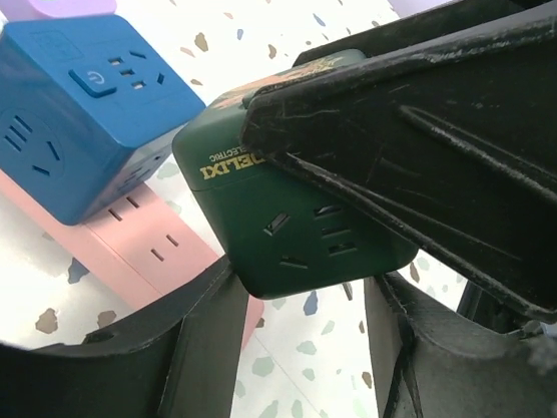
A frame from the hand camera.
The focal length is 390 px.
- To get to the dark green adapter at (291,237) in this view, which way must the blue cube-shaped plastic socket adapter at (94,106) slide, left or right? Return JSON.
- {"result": "right"}
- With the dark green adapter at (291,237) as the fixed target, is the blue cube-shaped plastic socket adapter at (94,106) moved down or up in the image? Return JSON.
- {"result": "down"}
